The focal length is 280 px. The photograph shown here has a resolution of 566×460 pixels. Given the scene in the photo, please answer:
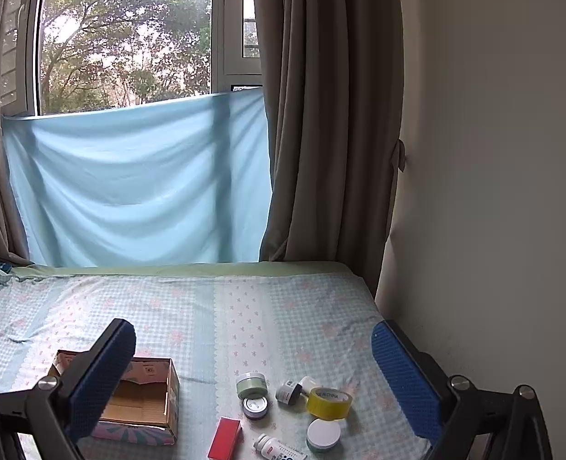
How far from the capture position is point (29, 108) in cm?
79.0

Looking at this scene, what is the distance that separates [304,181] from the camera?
92.4cm

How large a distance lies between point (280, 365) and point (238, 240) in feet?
2.276

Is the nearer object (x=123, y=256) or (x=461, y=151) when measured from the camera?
(x=461, y=151)

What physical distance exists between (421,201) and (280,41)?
0.691 m

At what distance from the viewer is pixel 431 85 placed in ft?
2.346

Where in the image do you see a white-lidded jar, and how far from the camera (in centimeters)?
[323, 434], 44.0 centimeters

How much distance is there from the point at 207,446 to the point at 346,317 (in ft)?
1.764

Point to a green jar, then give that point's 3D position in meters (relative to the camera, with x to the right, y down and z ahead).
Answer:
(251, 384), at (-0.061, 0.330, 0.536)

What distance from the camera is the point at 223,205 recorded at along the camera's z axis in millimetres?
1160

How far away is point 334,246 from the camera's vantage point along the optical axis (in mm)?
1096

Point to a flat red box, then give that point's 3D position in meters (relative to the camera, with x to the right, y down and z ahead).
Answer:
(224, 434), at (-0.104, 0.403, 0.438)

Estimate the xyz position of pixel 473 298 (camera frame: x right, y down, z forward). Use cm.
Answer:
(51.5, 17.2, 60.6)

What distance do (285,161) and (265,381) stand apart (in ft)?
2.149

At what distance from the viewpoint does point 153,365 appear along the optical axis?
1.713ft

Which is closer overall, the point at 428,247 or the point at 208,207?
the point at 428,247

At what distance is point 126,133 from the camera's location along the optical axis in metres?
0.954

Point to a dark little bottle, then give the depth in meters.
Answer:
(288, 391), 0.539 meters

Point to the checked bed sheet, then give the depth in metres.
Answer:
(168,310), 0.787 metres

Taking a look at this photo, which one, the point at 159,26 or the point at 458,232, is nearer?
the point at 458,232

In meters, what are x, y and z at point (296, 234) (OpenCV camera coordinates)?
(0.049, 0.017, 1.027)

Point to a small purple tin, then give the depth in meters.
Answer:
(254, 407), 0.507 meters

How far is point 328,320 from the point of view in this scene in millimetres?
797
